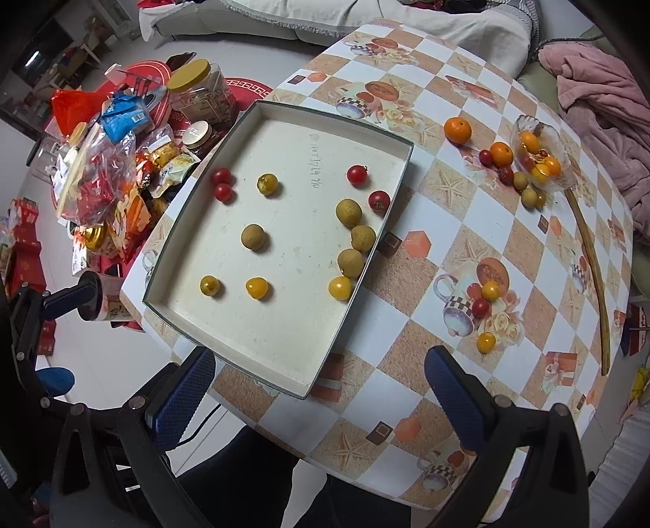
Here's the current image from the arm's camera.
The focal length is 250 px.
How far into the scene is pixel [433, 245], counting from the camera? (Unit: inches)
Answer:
Approx. 10.0 inches
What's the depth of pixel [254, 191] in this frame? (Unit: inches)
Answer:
Approx. 10.8 inches
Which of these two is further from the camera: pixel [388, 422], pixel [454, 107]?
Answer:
Pixel [454, 107]
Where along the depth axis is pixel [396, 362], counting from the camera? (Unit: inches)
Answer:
Approx. 9.5 inches
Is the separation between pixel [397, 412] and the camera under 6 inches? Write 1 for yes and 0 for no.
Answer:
0
